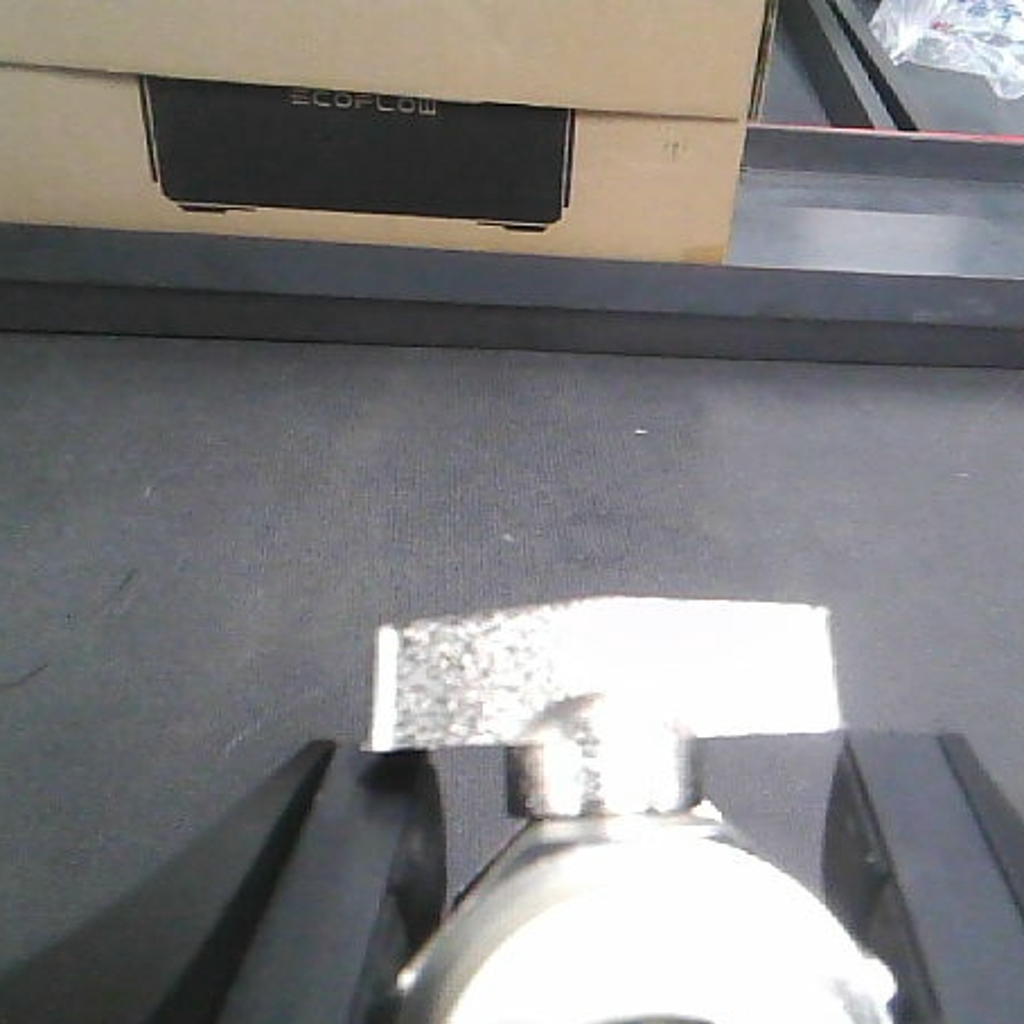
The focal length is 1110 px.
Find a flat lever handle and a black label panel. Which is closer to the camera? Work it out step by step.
Flat lever handle: pixel (603, 655), depth ≈ 10.5 cm
Black label panel: pixel (348, 102), depth ≈ 65.8 cm
Depths: 10.5 < 65.8
Answer: flat lever handle
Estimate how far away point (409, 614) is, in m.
0.583
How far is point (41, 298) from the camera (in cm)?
71.5
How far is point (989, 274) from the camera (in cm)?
81.5
